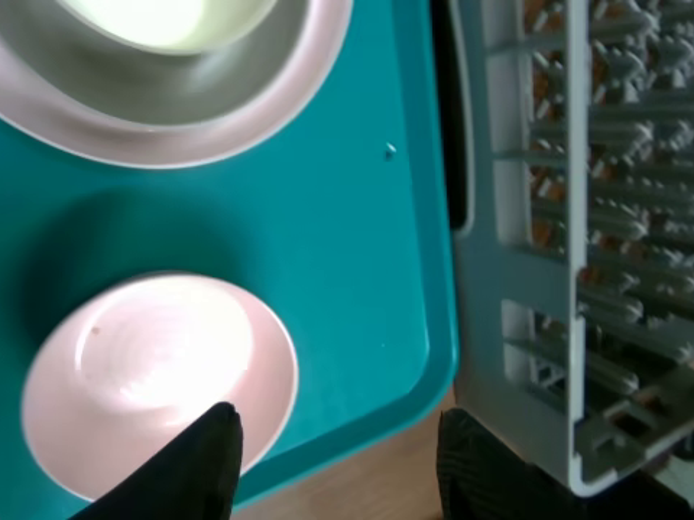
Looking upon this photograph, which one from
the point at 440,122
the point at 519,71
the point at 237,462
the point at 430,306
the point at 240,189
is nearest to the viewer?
the point at 237,462

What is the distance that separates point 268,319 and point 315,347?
0.235 ft

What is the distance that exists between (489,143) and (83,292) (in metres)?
0.22

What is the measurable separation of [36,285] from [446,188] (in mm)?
229

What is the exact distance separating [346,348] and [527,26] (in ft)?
0.68

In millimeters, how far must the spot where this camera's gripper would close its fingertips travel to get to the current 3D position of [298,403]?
218

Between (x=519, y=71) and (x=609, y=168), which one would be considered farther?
(x=609, y=168)

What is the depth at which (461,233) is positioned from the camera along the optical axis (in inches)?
11.63

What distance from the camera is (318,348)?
0.30m

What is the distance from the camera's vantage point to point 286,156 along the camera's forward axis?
25.6 cm

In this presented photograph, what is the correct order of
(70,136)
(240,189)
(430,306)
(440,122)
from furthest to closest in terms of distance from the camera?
(430,306), (440,122), (240,189), (70,136)

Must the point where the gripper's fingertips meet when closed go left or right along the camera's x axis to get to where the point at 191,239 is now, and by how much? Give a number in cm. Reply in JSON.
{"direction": "left", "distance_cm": 8.0}

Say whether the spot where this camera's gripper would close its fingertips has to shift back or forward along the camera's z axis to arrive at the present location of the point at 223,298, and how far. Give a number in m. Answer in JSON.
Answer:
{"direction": "forward", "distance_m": 0.156}

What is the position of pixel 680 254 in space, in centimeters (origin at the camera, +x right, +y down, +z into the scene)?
(25.7, -0.4, 36.1)

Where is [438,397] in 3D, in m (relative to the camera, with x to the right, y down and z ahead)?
(0.066, 0.099, 0.336)

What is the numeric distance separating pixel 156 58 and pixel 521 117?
175 mm

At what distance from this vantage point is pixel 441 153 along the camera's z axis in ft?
0.93

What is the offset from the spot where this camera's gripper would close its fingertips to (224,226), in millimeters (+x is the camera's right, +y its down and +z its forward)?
(-64, -52, 157)

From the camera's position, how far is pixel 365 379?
1.055 feet

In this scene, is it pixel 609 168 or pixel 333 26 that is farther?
pixel 609 168

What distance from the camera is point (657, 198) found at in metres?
0.30

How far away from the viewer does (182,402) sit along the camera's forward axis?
0.26 meters

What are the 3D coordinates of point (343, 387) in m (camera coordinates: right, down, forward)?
(-0.002, 0.086, 0.316)

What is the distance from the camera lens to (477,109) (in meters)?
0.25

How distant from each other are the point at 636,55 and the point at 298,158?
0.25 meters

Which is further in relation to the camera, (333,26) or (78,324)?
(333,26)

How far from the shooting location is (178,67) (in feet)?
0.70
